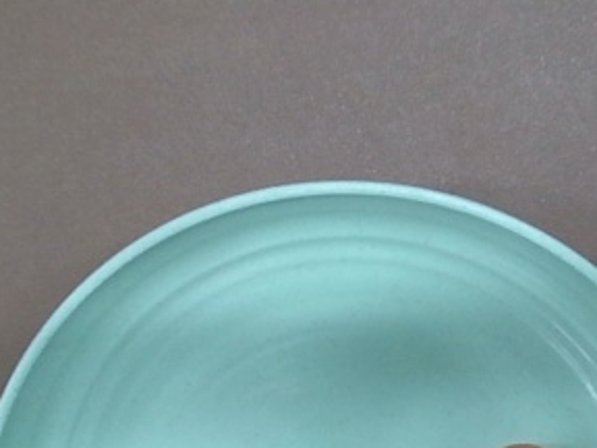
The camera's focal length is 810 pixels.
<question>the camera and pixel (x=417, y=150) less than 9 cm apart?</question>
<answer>no</answer>
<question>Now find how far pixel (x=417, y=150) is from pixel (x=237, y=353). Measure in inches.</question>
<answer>around 2.9 in</answer>
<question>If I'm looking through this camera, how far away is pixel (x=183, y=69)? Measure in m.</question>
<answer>around 0.229 m</answer>
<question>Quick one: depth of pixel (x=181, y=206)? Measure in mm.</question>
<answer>around 229 mm</answer>
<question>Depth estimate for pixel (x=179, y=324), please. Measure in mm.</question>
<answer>around 219 mm</answer>
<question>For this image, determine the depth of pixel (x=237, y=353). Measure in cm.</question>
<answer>around 22.1 cm</answer>
